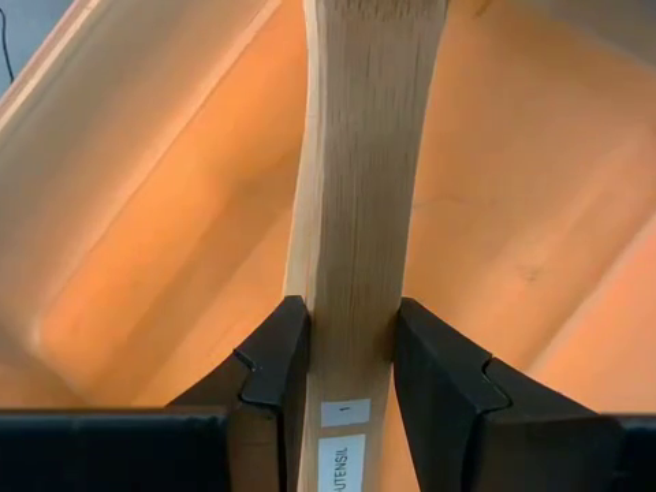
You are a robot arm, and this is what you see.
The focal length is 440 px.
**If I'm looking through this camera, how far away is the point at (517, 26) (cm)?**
17.0 centimeters.

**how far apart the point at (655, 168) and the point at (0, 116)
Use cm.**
22.2 centimeters.

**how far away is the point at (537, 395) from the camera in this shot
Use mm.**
63 millimeters.

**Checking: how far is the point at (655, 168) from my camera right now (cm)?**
15.8 centimeters.

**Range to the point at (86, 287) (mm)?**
183 millimeters.

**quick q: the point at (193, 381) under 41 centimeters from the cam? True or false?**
True.

